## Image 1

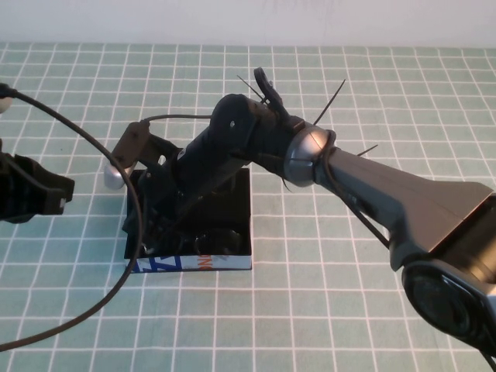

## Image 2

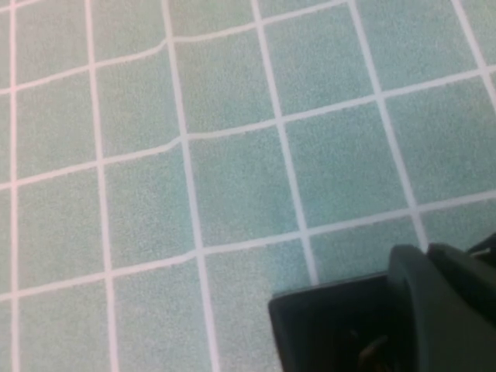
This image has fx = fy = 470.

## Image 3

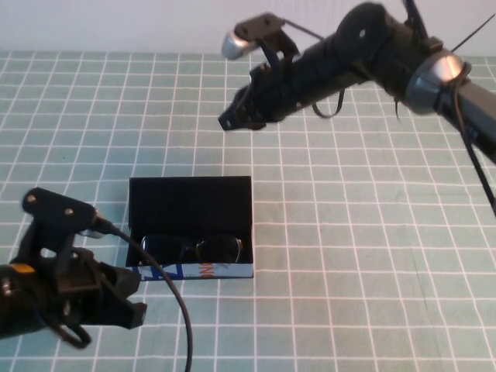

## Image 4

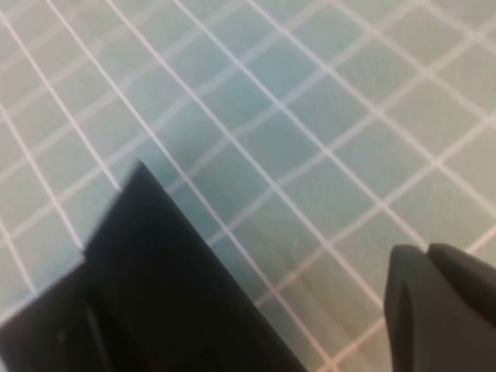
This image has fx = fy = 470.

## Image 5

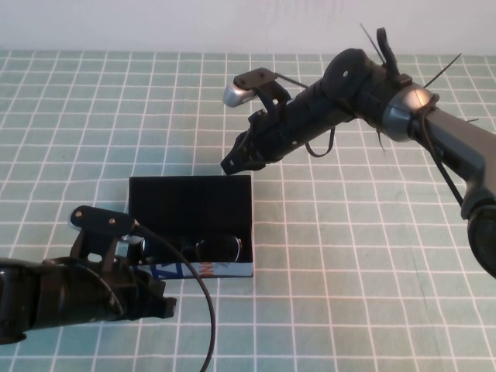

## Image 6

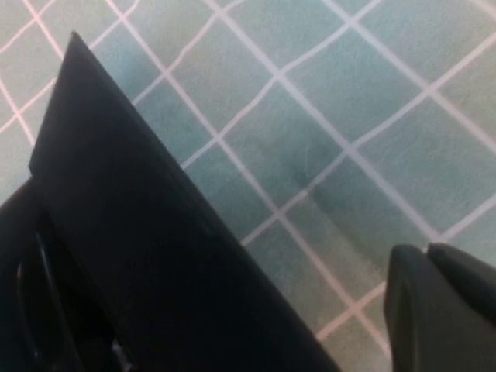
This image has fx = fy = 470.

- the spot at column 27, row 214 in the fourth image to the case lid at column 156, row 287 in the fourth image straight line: 16 centimeters.
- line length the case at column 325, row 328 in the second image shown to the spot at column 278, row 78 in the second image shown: 11 centimeters.
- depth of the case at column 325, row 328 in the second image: 14 centimeters.
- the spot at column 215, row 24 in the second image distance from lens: 22 centimeters.
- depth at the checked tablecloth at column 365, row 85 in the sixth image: 21 centimeters.
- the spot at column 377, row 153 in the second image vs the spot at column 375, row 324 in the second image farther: The spot at column 377, row 153 in the second image.
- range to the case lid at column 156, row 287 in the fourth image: 22 centimeters.
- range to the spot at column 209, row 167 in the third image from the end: 32 centimeters.
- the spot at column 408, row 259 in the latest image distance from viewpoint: 10 centimeters.
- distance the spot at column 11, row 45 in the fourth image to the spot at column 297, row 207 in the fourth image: 30 centimeters.
